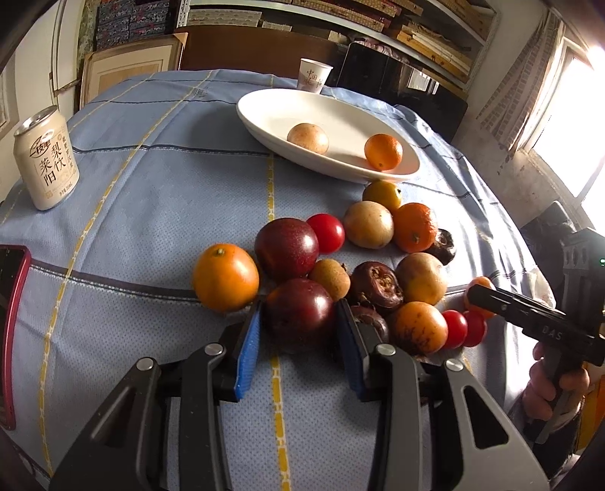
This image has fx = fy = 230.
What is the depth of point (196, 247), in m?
0.152
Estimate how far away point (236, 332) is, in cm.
8.8
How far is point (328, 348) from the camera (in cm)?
12.9
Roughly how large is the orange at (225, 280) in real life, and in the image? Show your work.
Actual span ≈ 3.6 cm
Edge pixels: (225, 243), (225, 312)
Apparent span = 312 - 243 = 69 px
